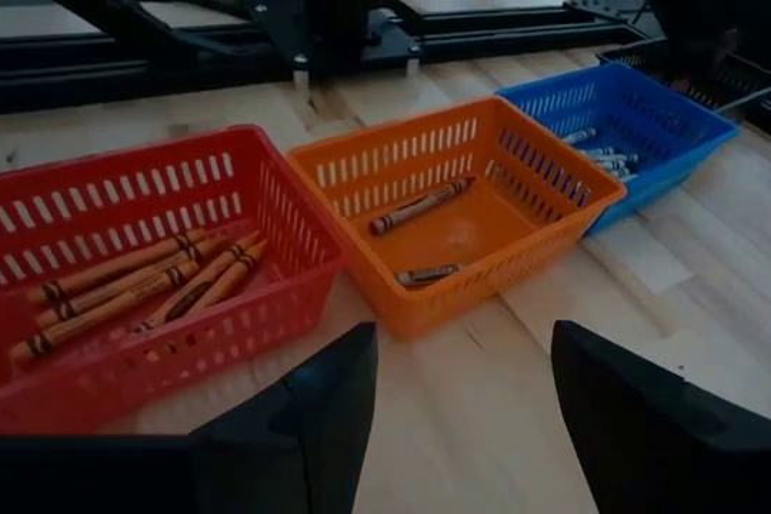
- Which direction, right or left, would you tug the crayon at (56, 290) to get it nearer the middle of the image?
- right
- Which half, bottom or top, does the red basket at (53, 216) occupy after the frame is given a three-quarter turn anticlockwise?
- top
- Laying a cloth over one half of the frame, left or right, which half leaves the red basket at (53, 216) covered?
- left
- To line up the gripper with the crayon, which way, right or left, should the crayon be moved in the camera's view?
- right
